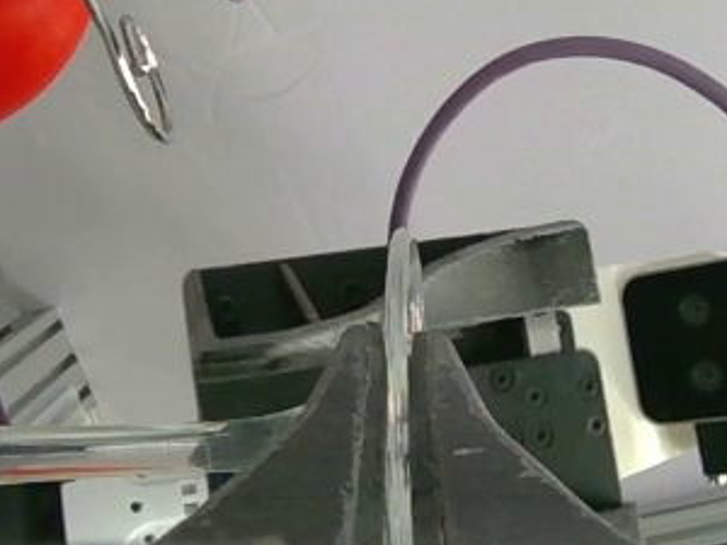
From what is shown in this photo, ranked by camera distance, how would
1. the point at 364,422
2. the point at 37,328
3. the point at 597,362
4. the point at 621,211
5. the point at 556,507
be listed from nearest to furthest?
the point at 556,507
the point at 364,422
the point at 597,362
the point at 621,211
the point at 37,328

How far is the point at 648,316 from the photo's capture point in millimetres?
285

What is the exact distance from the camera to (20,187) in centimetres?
83.0

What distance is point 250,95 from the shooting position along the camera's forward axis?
2.546 feet

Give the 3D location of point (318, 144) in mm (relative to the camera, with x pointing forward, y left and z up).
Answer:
(779, 32, 96)

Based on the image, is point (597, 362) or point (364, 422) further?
point (597, 362)

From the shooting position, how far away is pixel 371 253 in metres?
0.256

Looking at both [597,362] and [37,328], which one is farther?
[37,328]

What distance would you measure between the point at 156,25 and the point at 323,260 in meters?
0.565

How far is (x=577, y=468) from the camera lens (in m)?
0.259

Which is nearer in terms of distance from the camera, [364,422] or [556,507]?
[556,507]

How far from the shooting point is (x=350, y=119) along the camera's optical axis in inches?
30.21

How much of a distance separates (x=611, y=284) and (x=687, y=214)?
48.4 cm

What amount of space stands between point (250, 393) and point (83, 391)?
0.658 meters

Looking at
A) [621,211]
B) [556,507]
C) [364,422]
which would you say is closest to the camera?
[556,507]

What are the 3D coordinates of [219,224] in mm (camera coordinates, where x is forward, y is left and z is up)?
(813, 110, 38)

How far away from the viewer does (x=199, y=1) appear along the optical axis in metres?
0.760

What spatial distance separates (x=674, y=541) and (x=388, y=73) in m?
0.413

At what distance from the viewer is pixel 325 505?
8.7cm

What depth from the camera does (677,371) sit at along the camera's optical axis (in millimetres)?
281

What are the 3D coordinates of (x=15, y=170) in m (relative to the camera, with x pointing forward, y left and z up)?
(0.826, 0.269, 0.080)

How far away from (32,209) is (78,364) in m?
0.133

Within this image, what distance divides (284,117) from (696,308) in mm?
535
